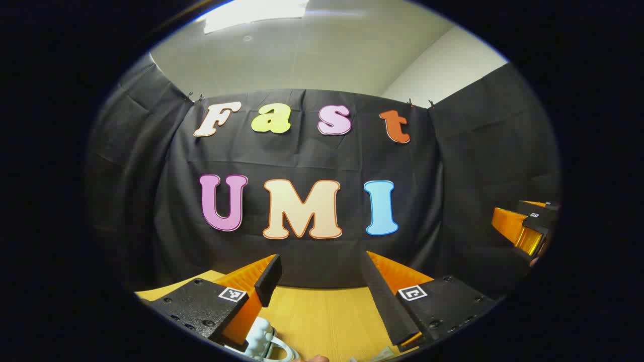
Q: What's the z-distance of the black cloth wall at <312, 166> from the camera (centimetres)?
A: 73.9
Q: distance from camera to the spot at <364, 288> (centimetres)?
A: 59.0
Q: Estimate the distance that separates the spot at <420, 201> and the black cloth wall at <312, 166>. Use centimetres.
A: 57.2
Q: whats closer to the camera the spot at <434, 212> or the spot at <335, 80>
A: spot at <434, 212>
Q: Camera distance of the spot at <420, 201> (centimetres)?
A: 69.1
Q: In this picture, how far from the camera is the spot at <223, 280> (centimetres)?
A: 7.9
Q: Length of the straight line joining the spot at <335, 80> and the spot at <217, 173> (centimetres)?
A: 214.4
